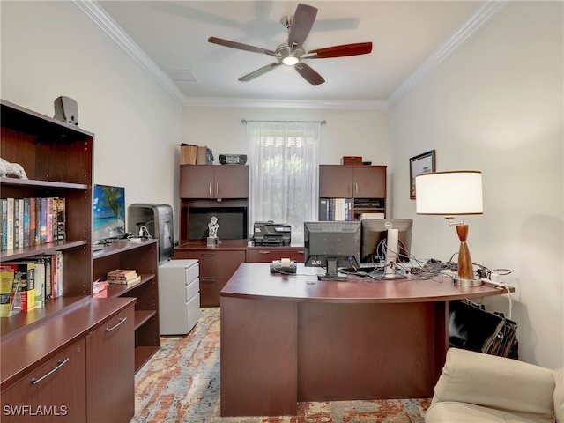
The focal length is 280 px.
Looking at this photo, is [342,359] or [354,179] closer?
[342,359]

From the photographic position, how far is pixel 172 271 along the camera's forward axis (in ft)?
9.25

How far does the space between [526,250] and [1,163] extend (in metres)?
3.05

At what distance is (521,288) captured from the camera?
200 cm

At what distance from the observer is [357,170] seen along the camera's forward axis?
4102 mm

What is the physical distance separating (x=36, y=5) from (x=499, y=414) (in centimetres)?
333

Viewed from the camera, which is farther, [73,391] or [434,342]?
[434,342]

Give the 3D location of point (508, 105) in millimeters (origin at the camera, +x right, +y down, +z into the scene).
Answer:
(1675, -787, 2100)

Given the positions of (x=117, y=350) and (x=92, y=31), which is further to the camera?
(x=92, y=31)

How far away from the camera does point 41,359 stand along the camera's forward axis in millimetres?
1050

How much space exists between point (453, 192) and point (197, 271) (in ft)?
8.60

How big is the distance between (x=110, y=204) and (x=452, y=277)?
2.80 m

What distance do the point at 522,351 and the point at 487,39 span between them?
241 centimetres

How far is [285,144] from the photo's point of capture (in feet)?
13.9

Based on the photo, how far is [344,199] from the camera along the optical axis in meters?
4.12

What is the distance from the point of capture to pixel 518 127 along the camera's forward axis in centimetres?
201

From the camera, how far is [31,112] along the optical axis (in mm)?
1267

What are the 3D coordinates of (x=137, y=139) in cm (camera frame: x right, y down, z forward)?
(-152, -76, 298)

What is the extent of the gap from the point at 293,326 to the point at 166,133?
3065 mm

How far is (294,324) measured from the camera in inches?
70.3

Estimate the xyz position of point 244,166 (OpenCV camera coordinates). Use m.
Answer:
(-0.53, -0.63, 3.99)

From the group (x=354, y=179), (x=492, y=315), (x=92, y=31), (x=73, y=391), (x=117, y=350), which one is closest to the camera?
(x=73, y=391)

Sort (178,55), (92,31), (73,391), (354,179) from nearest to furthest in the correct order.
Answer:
1. (73,391)
2. (92,31)
3. (178,55)
4. (354,179)
